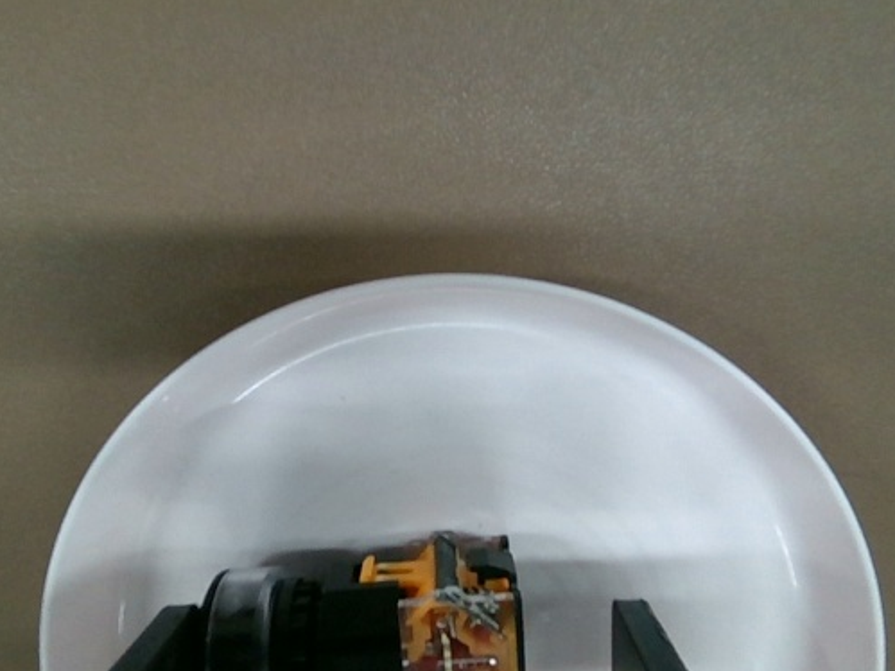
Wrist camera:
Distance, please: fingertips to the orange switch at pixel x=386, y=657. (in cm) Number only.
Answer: 2.5
